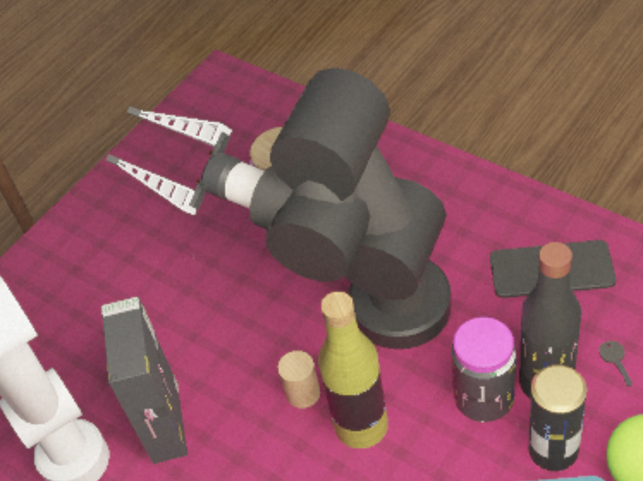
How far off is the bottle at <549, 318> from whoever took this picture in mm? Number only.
1061
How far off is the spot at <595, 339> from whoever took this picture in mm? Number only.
1222
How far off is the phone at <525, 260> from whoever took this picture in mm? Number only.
1293
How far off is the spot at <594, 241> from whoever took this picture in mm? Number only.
1297
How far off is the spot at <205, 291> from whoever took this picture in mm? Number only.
1336
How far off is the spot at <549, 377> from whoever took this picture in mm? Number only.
1047
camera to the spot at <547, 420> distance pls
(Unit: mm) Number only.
1044
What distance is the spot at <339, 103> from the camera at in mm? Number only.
1046
